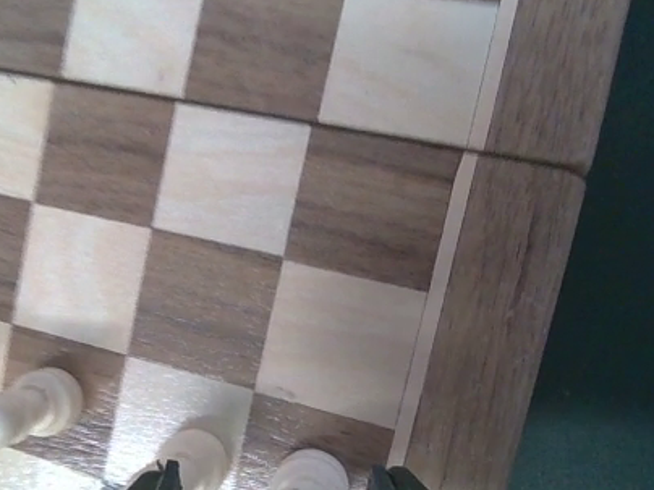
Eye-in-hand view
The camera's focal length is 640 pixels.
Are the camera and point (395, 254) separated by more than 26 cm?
no

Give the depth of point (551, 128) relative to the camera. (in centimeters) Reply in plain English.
Point (551, 128) lies at roughly 13.0 cm from the camera.

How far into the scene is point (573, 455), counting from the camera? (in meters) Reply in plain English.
Point (573, 455) appears at a camera distance of 0.150 m.

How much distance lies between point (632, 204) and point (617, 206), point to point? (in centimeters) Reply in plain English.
The Euclidean distance from point (632, 204) to point (617, 206) measures 0.3 cm.

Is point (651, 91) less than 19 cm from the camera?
yes

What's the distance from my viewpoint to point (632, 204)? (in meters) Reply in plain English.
Relative to the camera, point (632, 204) sits at a depth of 0.151 m.

